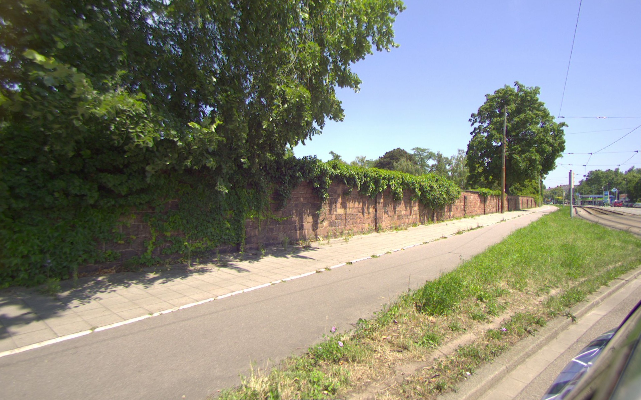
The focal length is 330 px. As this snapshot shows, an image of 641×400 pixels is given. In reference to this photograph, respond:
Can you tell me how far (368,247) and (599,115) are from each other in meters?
16.9

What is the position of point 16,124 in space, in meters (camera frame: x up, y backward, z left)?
(1.00, -4.77, 4.32)

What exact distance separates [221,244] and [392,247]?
4.71 meters

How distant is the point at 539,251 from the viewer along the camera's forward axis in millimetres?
8199

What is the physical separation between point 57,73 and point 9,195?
289 cm

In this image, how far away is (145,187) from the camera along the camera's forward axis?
581cm

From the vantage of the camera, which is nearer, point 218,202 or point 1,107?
point 1,107

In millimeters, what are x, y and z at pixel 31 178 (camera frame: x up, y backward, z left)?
(234, -4676, 4022)

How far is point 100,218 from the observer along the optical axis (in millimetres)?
5505

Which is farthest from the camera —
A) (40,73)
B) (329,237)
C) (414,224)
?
(414,224)

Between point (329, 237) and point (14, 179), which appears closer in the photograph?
point (14, 179)

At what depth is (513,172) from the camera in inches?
1622

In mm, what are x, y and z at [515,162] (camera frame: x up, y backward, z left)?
(3975, -41035, -24642)

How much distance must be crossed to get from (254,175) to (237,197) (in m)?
0.74

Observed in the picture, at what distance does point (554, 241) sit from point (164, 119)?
11.6 metres

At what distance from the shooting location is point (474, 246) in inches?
395

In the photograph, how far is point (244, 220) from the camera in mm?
7814

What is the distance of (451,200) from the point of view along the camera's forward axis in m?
19.6

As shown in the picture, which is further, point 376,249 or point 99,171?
point 376,249

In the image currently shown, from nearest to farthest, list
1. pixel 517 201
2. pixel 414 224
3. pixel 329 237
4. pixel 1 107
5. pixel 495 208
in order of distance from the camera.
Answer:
pixel 1 107
pixel 329 237
pixel 414 224
pixel 495 208
pixel 517 201

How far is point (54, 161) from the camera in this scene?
186 inches

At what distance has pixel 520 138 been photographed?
42660 millimetres

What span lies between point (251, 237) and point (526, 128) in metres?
43.2
